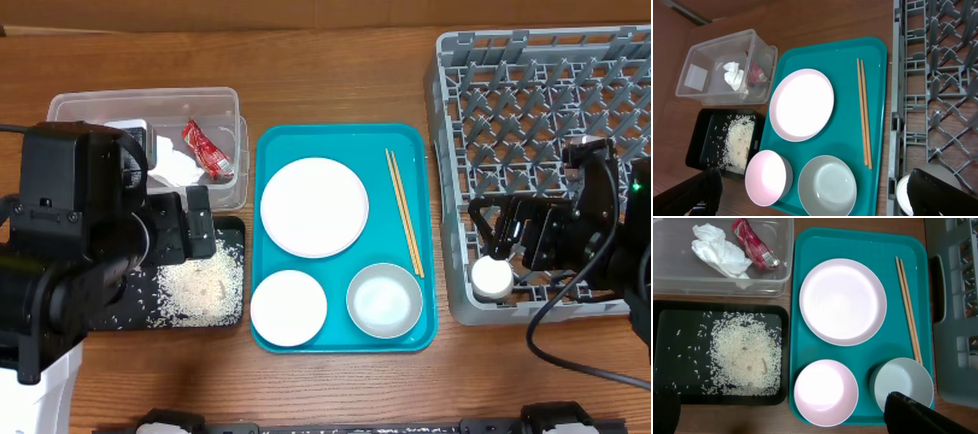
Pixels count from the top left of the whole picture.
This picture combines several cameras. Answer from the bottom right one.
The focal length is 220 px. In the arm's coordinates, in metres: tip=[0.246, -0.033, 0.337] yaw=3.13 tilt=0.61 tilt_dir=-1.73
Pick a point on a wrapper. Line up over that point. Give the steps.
Wrapper: at (752, 241)
Spot straight below the gripper: (764, 366)
Offset right in the image ≈ -0.031 m
Offset up in the image ≈ 0.252 m
Image right, in the arm's axes = (cos(yaw), sin(yaw)) = (cos(3.13), sin(3.13)) = (-1.000, 0.012)
Image up, in the arm's axes = (-sin(yaw), cos(yaw)) = (-0.012, -1.000)
Move = offset right × image right + offset up × image up = -0.031 × (-1.000, 0.012) + 0.252 × (-0.012, -1.000) = (0.028, -0.252) m
New position = tip + move = (0.246, -0.033) + (0.028, -0.252) = (0.274, -0.285) m
Distance to move = √(0.028² + (-0.252)²) = 0.254 m
Lined up to begin with (within 0.02 m)? 0.254 ≥ 0.02, so no
